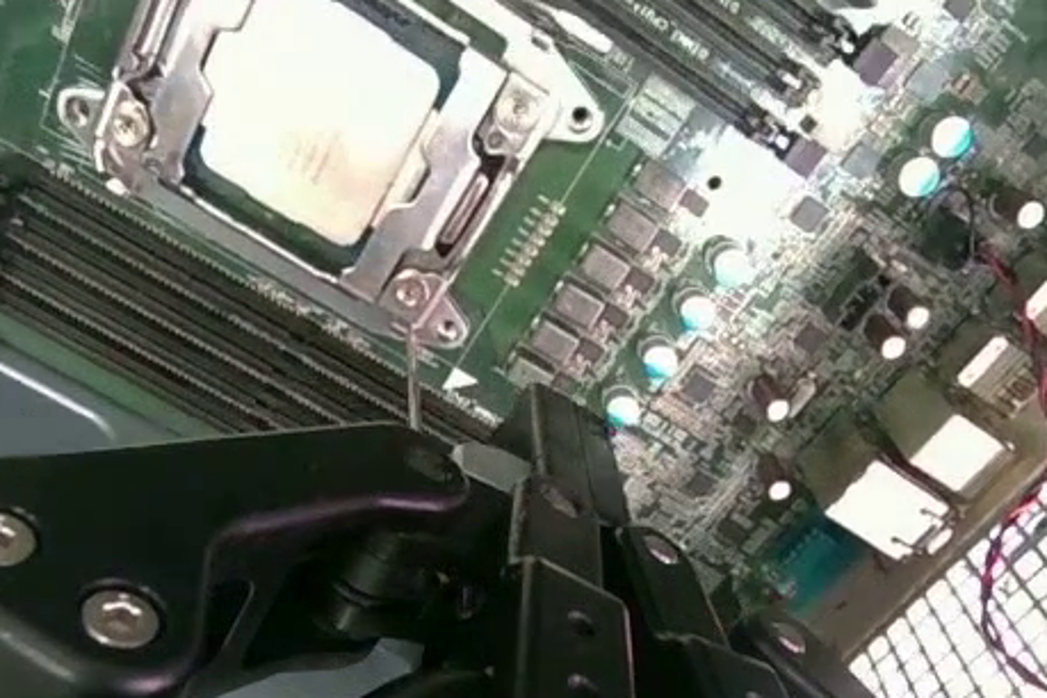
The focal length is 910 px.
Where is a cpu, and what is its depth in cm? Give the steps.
Position in the image: (309, 110)
Opposite edges: (213, 51), (403, 164)
Size in pixels = √((403 − 213)² + (164 − 51)²) = 221 px
Physical size ≈ 4.5 cm
Distance from the camera = focal length × physical size ÷ size in pixels = 910 × 4.5 ÷ 221 = 18.5 cm
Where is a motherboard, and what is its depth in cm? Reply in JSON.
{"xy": [724, 197], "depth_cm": 20.0}
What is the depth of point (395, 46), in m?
0.182
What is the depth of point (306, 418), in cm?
23.1
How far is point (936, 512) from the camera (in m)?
0.201
